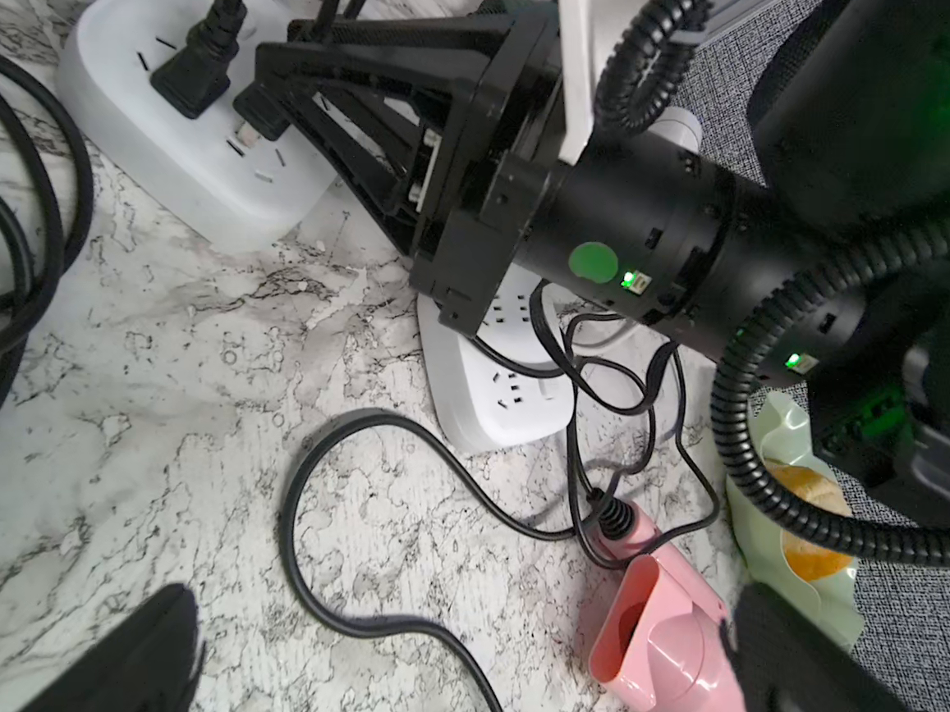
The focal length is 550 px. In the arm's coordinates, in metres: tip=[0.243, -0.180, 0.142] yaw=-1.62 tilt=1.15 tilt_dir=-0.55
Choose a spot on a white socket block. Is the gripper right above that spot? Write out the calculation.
White socket block: at (238, 190)
Where the gripper would land: (157, 601)
Error right in the image ≈ -0.013 m (measured parallel to the ground, though from here the point appears right of the landing spot)
Error up in the image ≈ 0.126 m
Image right, in the arm's axes = (cos(yaw), sin(yaw)) = (cos(-1.62), sin(-1.62)) = (-0.049, -0.999)
Image up, in the arm's axes = (-sin(yaw), cos(yaw)) = (0.999, -0.049)
Move = error right × image right + error up × image up = -0.013 × (-0.049, -0.999) + 0.126 × (0.999, -0.049) = (0.127, 0.007) m
Target = tip + move = (0.243, -0.180) + (0.127, 0.007) = (0.370, -0.173) m
Distance to move = √(0.127² + 0.007²) = 0.127 m
Lined up (within 0.02 m)? 0.127 ≥ 0.02, so no
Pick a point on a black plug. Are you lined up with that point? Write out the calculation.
Black plug: at (189, 80)
Where the gripper would land: (157, 601)
Error right in the image ≈ -0.040 m (measured parallel to the ground, though from here the point appears right of the landing spot)
Error up in the image ≈ 0.149 m
Image right, in the arm's axes = (cos(yaw), sin(yaw)) = (cos(-1.62), sin(-1.62)) = (-0.049, -0.999)
Image up, in the arm's axes = (-sin(yaw), cos(yaw)) = (0.999, -0.049)
Move = error right × image right + error up × image up = -0.040 × (-0.049, -0.999) + 0.149 × (0.999, -0.049) = (0.151, 0.033) m
Target = tip + move = (0.243, -0.180) + (0.151, 0.033) = (0.394, -0.147) m
Distance to move = √(0.151² + 0.033²) = 0.155 m
Lined up (within 0.02 m)? 0.155 ≥ 0.02, so no
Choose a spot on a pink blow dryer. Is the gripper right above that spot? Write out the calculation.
Pink blow dryer: at (660, 662)
Where the gripper would land: (157, 601)
Error right in the image ≈ 0.252 m
Error up in the image ≈ -0.029 m
Image right, in the arm's axes = (cos(yaw), sin(yaw)) = (cos(-1.62), sin(-1.62)) = (-0.049, -0.999)
Image up, in the arm's axes = (-sin(yaw), cos(yaw)) = (0.999, -0.049)
Move = error right × image right + error up × image up = 0.252 × (-0.049, -0.999) + (-0.029) × (0.999, -0.049) = (-0.041, -0.250) m
Target = tip + move = (0.243, -0.180) + (-0.041, -0.250) = (0.202, -0.430) m
Distance to move = √((-0.041)² + (-0.250)²) = 0.253 m
Lined up (within 0.02 m)? 0.253 ≥ 0.02, so no
